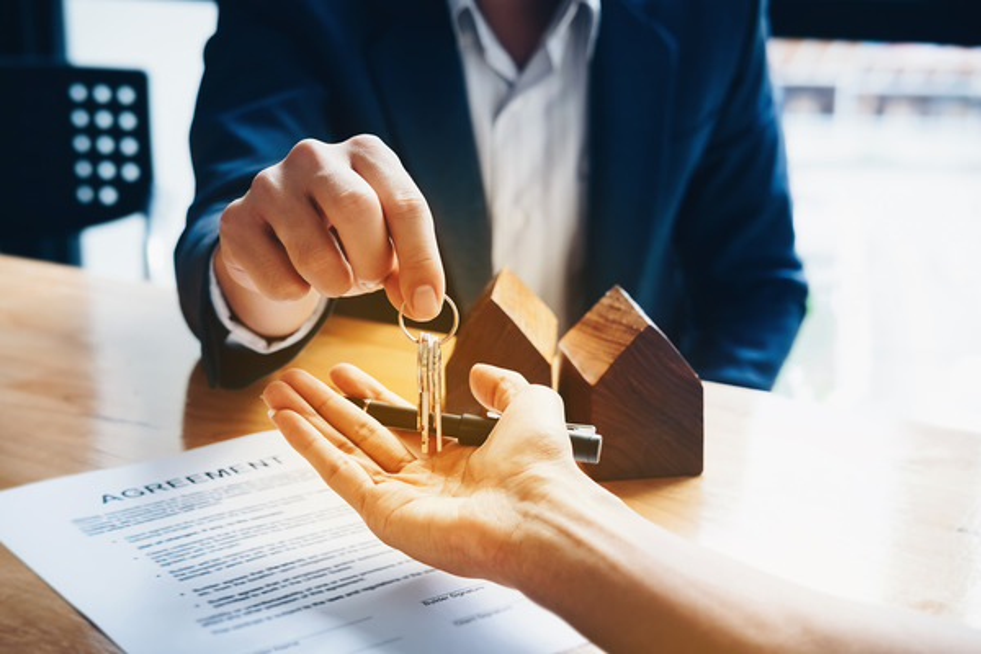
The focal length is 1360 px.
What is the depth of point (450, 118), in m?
1.034
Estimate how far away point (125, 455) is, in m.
0.730
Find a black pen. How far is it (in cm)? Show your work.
Location: (473, 427)
Opposite edges: (349, 398), (600, 447)
Span in the image = √((600 - 349)² + (447 - 398)²) = 256 px
Physical span ≈ 12.7 cm
Distance from the camera = focal length × physical span / span in the image = 1360 × 12.7 / 256 = 67.5 cm
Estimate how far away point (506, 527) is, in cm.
57.3
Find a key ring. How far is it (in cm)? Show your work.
Location: (445, 337)
Opposite edges: (399, 326), (458, 319)
Span in the image = √((458 - 399)² + (326 - 319)²) = 59 px
Physical span ≈ 3.0 cm
Distance from the camera = focal length × physical span / span in the image = 1360 × 3.0 / 59 = 69.2 cm
